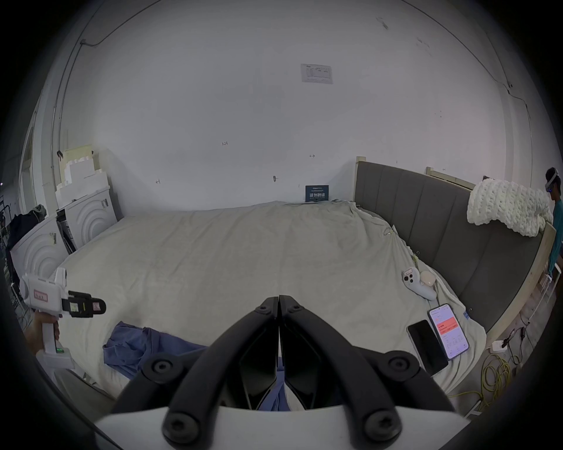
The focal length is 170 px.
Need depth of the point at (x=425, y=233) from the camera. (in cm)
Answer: About 45.2 centimetres
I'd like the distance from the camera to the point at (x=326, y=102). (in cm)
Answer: About 93.6 centimetres
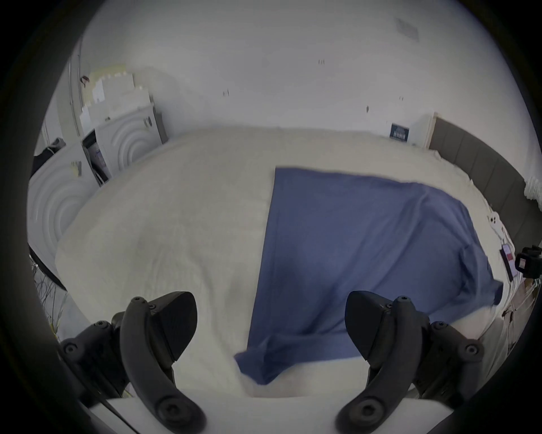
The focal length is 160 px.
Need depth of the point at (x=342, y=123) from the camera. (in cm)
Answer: About 91.2 centimetres
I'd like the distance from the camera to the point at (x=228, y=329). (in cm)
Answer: About 17.0 centimetres
